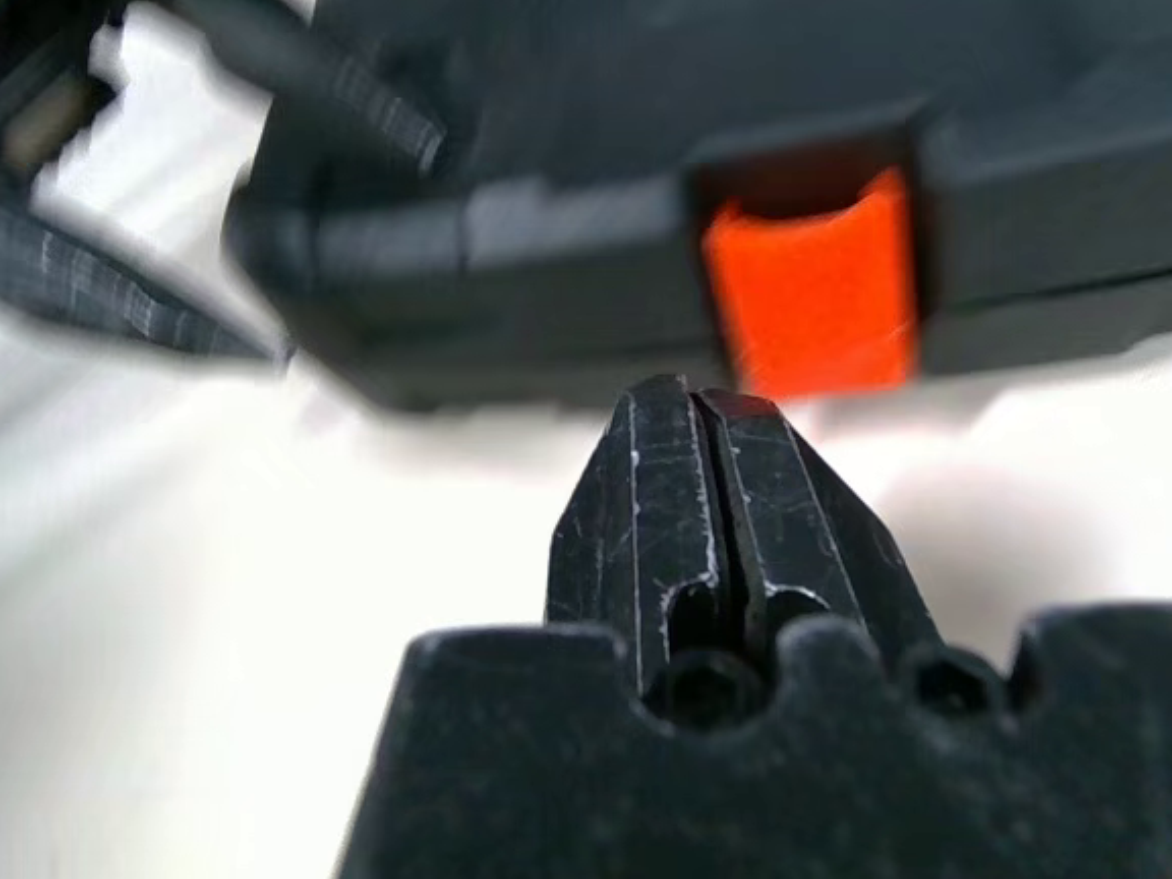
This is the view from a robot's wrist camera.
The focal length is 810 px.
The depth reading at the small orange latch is 136 mm.
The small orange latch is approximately 33 mm in width.
